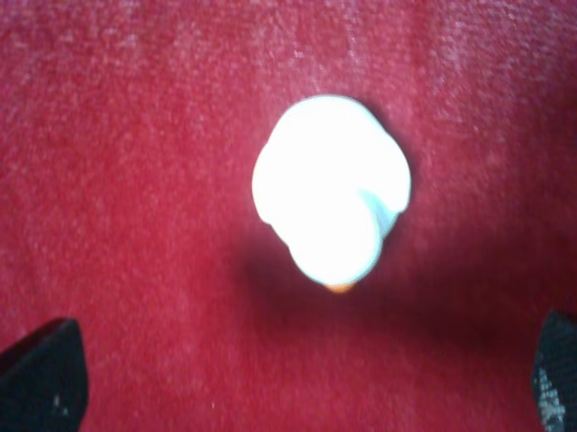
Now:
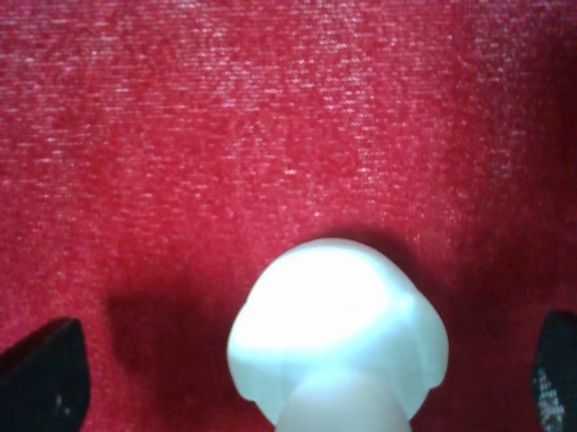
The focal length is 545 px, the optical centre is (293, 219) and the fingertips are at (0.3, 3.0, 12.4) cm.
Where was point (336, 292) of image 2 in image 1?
[331, 128]
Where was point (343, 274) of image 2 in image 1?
[336, 116]
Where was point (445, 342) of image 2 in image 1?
[410, 176]
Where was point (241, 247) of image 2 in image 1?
[261, 115]
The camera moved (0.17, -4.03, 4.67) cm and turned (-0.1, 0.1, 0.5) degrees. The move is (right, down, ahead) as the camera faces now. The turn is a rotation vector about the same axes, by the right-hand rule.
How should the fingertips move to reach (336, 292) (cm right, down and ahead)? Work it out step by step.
In image 1: (331, 128)
Lens distortion: small
Corrected for the turn = (331, 128) rotated by (0.1, -0.1, -0.5) degrees = (329, 127)
Disparity in y = 127 - 292 = -165 px
Pixels from centre = 127 - 219 = -92 px
Depth = (focal length * move down - pixels from centre * move ahead) / disparity = (545 * (-4.03) - (-92) * 4.67) / (-165) = (-2196.35 - (-429.64)) / (-165) = -1766.71 / (-165) = 10.7 cm
Right of the camera = (x - centre x) * depth / focal length = (336 - 293) * 10.7 / 545 = 0.8 cm
Down from the camera = (y - centre y) * depth / focal length = (292 - 219) * 10.7 / 545 = 1.4 cm
From the fingertips = (right, down, depth) - fingertips = (0.8, 1.4, 10.7) - (0.3, 3.0, 12.4) = (0.5, -1.6, -1.7) cm
Between the fingers? no
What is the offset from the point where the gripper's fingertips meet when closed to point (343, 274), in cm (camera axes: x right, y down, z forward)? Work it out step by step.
In image 1: (336, 116)
Lens distortion: small
Corrected for the turn = (336, 116) rotated by (0.1, -0.1, -0.5) degrees = (334, 115)
Disparity in y = 115 - 274 = -159 px
Pixels from centre = 115 - 219 = -104 px
Depth = (focal length * move down - pixels from centre * move ahead) / disparity = (545 * (-4.03) - (-104) * 4.67) / (-159) = (-2196.35 - (-485.68)) / (-159) = -1710.67 / (-159) = 10.8 cm
Right of the camera = (x - centre x) * depth / focal length = (343 - 293) * 10.8 / 545 = 1.0 cm
Down from the camera = (y - centre y) * depth / focal length = (274 - 219) * 10.8 / 545 = 1.1 cm
From the fingertips = (right, down, depth) - fingertips = (1.0, 1.1, 10.8) - (0.3, 3.0, 12.4) = (0.7, -1.9, -1.6) cm
Between the fingers? no
